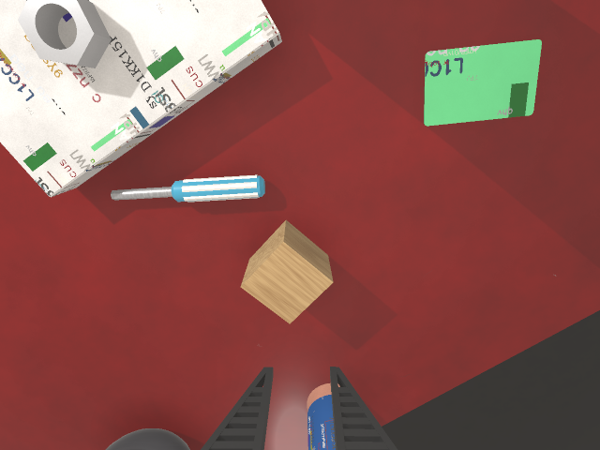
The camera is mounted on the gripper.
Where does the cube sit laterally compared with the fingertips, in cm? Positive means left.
+1.2
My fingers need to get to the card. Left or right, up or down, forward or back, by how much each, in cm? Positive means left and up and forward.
[-13.5, +14.1, +15.1]
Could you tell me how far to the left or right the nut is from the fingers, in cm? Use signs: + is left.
+16.1
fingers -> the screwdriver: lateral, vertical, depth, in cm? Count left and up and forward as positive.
[+8.3, +6.1, +12.8]
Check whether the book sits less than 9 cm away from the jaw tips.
No.
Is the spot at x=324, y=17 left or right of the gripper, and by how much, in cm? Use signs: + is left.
-1.4
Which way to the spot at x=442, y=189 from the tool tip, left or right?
right
